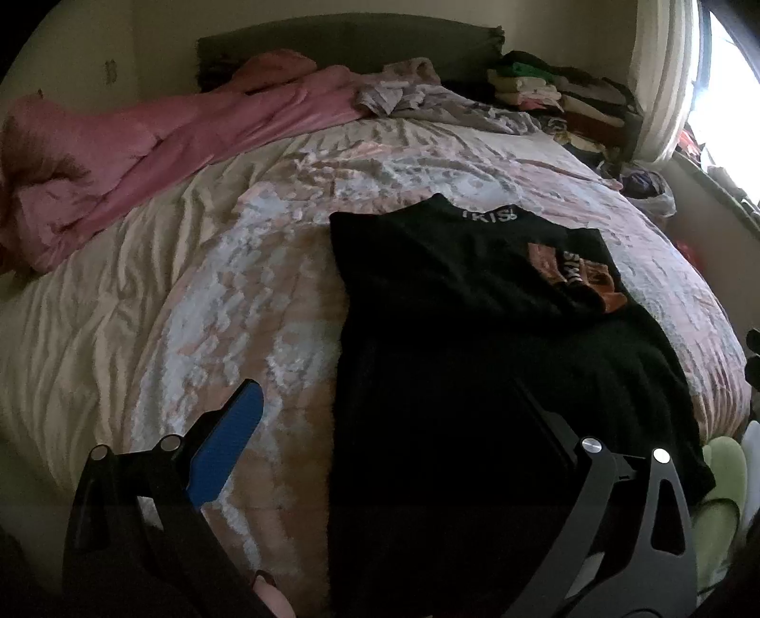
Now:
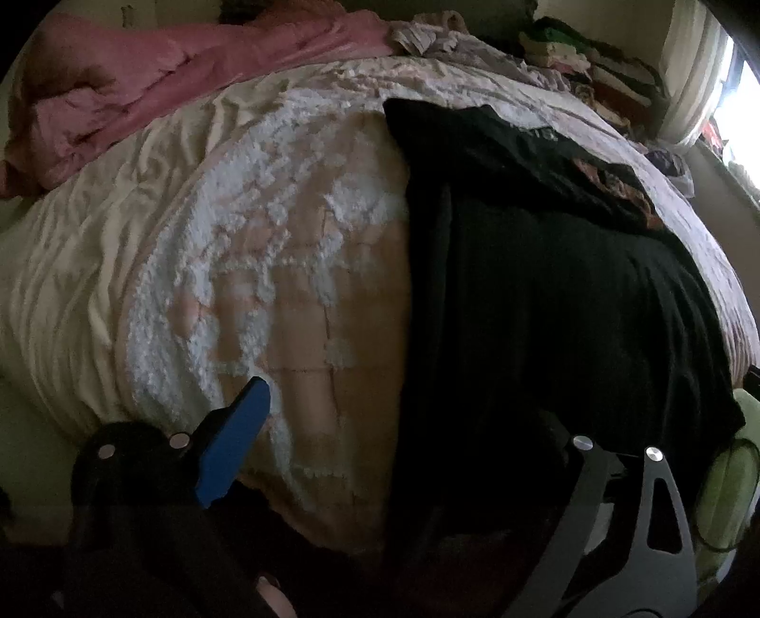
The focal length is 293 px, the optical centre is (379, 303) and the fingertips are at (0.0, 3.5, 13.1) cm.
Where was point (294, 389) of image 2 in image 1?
[255, 520]
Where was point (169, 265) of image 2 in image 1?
[153, 415]
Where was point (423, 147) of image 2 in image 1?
[357, 284]
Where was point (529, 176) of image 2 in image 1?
[462, 303]
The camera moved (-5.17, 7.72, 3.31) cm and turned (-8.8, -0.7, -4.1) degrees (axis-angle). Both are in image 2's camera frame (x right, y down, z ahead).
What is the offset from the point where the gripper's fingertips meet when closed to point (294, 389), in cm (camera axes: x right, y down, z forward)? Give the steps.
Same point in image 1: (255, 520)
Lens distortion: too large to triangulate
Depth by eye ≈ 13.8 cm
Right of the camera ≈ -4.3 cm
Down from the camera ≈ 4.3 cm
From the fingertips = (right, down, depth) - fingertips = (-4.3, 4.3, 13.8) - (0.0, 3.5, 13.1) = (-4.3, 0.8, 0.7) cm
Would closing now pinch that exact spot? maybe
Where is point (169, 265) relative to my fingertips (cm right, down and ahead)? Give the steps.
Same point in image 1: (153, 415)
Lens distortion: too large to triangulate
Depth by eye ≈ 16.0 cm
Right of the camera ≈ -14.2 cm
Down from the camera ≈ -2.5 cm
From the fingertips = (right, down, depth) - fingertips = (-14.2, -2.5, 16.0) - (0.0, 3.5, 13.1) = (-14.2, -6.0, 2.9) cm
Would closing now pinch that exact spot? no
